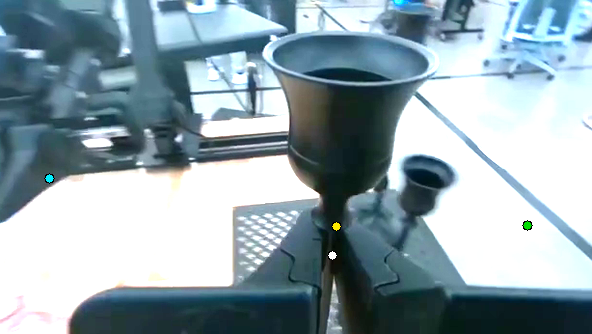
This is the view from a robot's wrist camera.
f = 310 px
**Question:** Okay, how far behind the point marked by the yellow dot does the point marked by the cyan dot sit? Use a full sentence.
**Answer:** Along the depth axis, the point marked by the cyan dot lies beyond the point marked by the yellow dot by 19.5cm.

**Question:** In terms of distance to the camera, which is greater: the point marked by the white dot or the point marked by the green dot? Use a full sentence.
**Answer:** Of the point marked by the white dot and the point marked by the green dot, the one sitting further away is the point marked by the green dot.

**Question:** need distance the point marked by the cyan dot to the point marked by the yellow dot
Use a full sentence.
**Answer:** The straight-line distance between the point marked by the cyan dot and the point marked by the yellow dot is 30.6cm.

